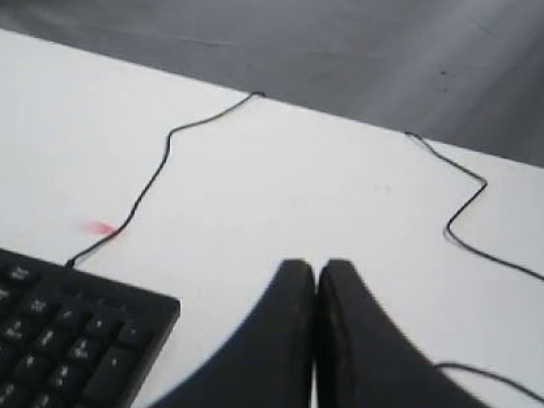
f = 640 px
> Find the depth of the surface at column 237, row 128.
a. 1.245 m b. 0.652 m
b
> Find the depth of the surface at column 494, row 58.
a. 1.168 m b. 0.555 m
a
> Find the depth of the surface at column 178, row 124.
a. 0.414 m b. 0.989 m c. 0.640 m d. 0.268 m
c
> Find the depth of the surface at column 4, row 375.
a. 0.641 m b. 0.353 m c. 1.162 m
b
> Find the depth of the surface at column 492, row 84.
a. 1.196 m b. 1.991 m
a
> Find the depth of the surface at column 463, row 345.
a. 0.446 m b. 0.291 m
a
